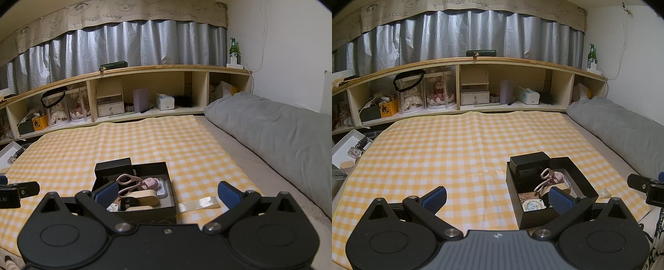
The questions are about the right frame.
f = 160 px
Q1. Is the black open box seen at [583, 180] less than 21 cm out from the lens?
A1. No.

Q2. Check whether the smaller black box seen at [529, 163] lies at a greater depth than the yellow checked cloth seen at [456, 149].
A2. No.

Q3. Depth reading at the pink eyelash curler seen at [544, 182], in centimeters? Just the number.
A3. 40.4

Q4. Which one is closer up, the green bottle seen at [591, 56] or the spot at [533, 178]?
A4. spot at [533, 178]

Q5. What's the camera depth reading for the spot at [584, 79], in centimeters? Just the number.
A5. 114.4

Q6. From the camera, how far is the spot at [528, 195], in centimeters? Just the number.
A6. 39.9

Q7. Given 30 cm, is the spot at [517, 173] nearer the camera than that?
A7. No.

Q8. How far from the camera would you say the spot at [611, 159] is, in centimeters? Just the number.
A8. 58.5

